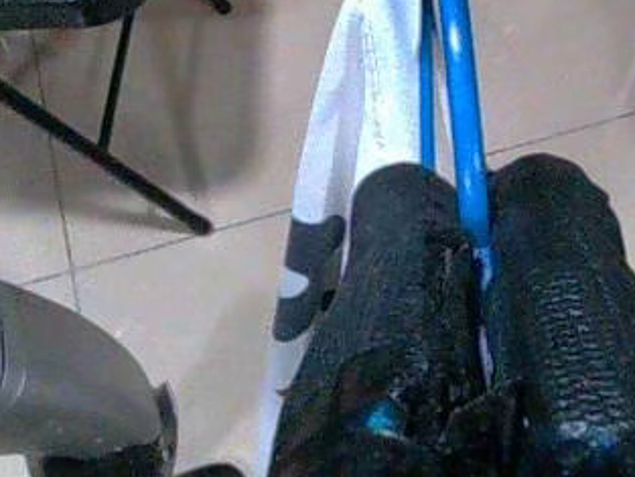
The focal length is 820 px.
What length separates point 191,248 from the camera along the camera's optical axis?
3.458ft

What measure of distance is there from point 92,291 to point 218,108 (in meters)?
0.31

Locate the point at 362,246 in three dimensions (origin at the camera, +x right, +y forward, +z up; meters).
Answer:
(0.005, 0.083, -0.001)

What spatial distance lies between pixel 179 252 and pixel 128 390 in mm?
497

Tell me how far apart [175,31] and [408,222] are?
1.21 meters

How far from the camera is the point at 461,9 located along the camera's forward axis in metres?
0.12

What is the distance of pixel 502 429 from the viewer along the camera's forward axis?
63 millimetres

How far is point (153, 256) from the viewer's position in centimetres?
104.7

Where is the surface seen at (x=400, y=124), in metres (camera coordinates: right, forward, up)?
(0.013, 0.128, 0.018)

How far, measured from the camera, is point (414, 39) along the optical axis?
0.439 feet

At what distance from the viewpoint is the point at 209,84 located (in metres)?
1.18

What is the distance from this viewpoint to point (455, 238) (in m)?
0.08

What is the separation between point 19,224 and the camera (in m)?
1.10
